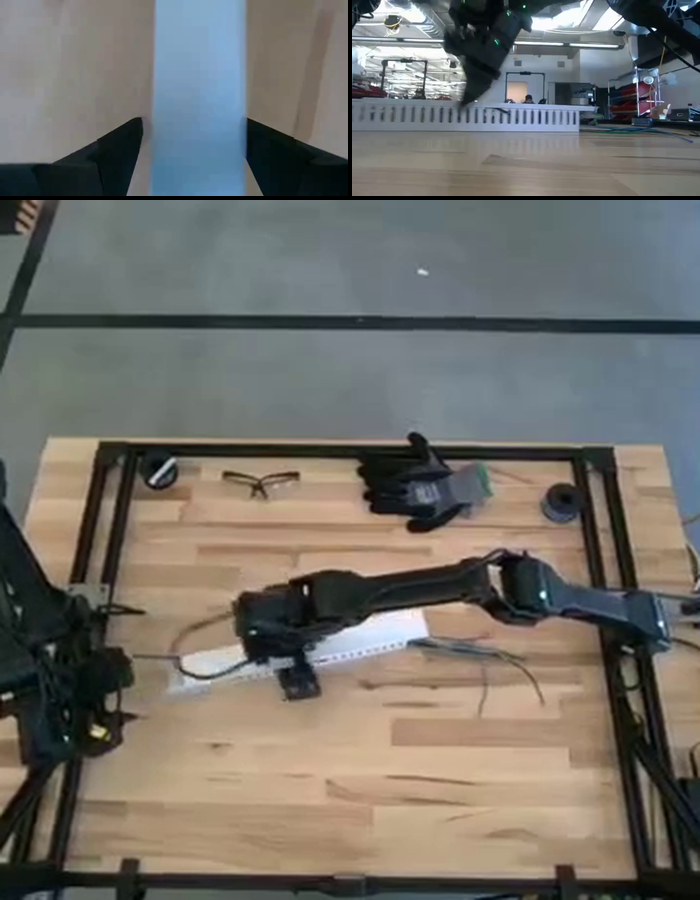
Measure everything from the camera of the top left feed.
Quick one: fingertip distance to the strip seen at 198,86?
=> 0.028m
